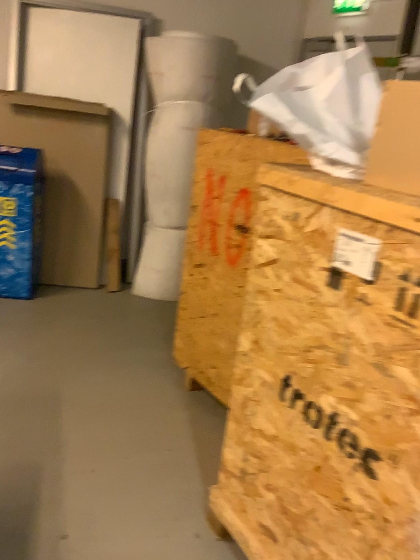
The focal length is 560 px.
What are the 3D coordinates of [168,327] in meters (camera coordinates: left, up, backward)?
(0.29, -0.34, -3.97)

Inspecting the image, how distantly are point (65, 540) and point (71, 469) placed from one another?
40cm

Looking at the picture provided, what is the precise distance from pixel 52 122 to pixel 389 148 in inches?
136

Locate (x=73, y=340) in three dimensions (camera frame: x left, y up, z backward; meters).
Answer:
(0.87, -0.39, -3.59)

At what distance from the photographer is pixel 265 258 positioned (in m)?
1.74

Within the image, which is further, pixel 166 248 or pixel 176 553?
pixel 166 248

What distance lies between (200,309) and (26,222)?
1778 mm

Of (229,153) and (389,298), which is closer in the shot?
(389,298)

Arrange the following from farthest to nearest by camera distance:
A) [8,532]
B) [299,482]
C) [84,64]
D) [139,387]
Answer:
[84,64] > [139,387] > [8,532] > [299,482]

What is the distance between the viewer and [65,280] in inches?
178

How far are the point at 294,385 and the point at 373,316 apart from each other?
0.39m

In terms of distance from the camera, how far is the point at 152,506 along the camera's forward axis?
2.21 meters

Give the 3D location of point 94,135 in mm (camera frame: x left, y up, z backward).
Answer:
(884, 1111, -4301)

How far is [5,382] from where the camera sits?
9.71ft

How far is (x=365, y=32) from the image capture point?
13.2 ft

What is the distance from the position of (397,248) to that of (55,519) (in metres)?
1.59

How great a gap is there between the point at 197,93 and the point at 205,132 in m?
1.43

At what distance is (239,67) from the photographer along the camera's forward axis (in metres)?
4.67

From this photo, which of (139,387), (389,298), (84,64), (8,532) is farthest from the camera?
(84,64)

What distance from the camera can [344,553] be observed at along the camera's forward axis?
58.3 inches

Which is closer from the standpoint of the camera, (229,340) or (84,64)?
(229,340)

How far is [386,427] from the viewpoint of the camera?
1344mm

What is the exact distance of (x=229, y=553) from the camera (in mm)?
2002
